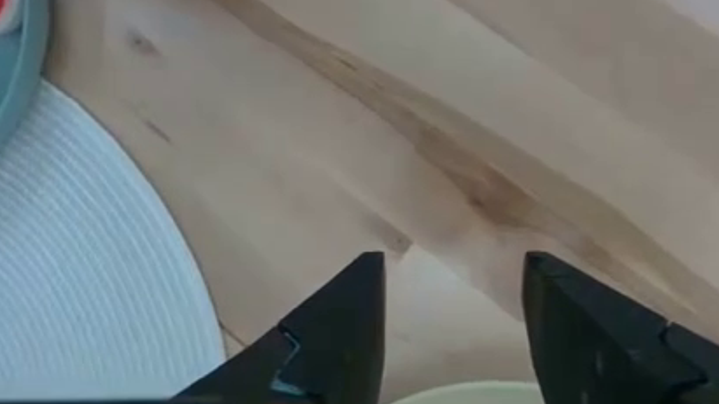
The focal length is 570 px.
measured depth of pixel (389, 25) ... 229mm
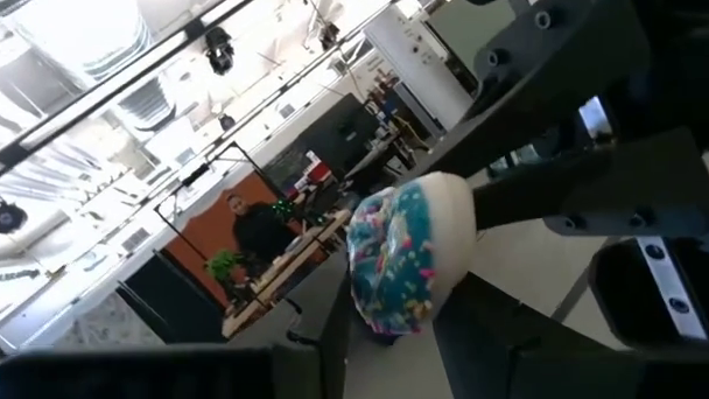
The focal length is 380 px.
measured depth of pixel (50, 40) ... 2233mm
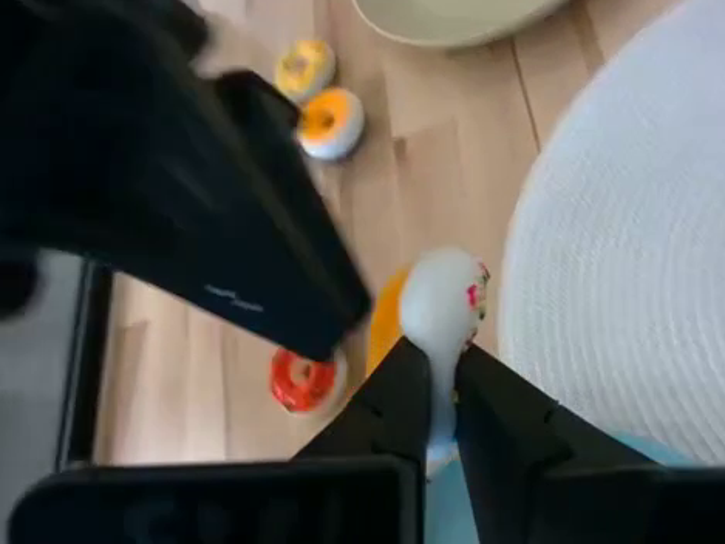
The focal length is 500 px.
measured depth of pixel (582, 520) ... 47mm
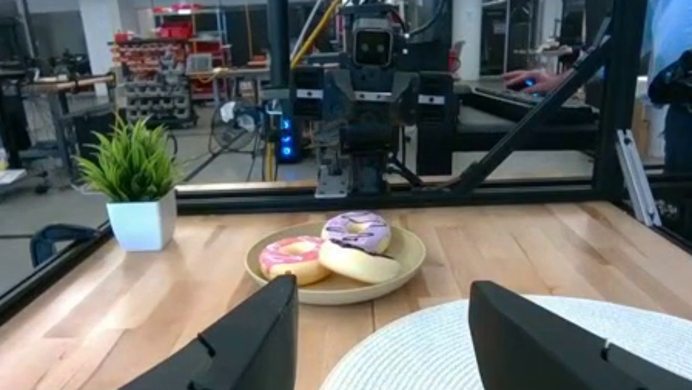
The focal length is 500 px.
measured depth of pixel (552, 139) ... 800mm
